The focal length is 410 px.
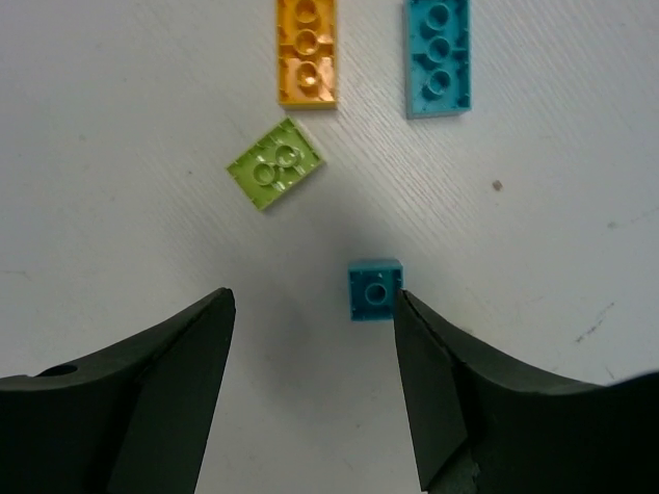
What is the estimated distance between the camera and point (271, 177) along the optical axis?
23.0cm

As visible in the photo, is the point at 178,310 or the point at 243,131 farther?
the point at 178,310

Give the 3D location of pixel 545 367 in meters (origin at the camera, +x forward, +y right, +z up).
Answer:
(0.261, 0.141, -0.079)

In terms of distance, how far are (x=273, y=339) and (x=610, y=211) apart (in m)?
0.223

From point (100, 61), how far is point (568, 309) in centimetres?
32.5

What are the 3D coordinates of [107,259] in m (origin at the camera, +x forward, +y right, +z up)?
(0.265, -0.145, -0.008)

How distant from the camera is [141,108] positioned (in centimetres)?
24.7

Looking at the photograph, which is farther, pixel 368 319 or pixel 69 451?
pixel 368 319

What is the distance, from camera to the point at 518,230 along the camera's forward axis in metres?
0.247

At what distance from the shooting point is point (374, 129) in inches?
9.49

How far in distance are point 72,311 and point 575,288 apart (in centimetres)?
32.9

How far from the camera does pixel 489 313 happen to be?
0.843 ft

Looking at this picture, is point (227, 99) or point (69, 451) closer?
point (69, 451)

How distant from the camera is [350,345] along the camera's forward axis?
0.873ft

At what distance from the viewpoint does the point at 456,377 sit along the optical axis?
7.8 centimetres

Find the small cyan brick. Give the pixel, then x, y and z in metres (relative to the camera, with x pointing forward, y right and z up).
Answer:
[374,289], at (0.239, 0.027, -0.025)

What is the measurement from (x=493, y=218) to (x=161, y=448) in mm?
218

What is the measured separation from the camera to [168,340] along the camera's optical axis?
94 millimetres
